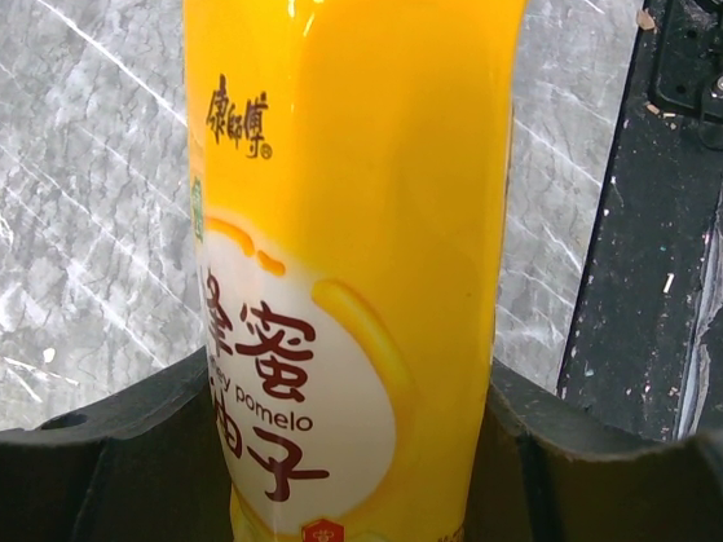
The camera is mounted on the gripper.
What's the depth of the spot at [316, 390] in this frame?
Roughly 71 mm from the viewpoint.

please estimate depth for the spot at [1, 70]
It's 299 mm away.

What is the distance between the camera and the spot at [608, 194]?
286 mm or so.

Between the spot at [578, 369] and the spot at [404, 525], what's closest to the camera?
The spot at [404, 525] is nearer the lens.

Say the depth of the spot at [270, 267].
Around 65 mm.

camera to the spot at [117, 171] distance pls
I'd say 285 mm.

